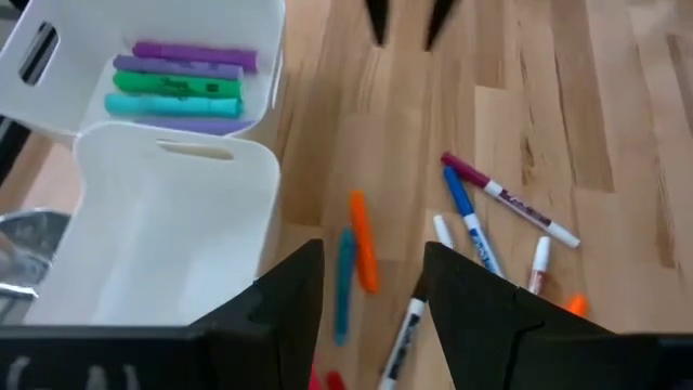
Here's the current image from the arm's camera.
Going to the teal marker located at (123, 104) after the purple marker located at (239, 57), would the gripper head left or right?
Left
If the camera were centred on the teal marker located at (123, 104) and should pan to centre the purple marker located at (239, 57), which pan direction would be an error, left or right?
Left
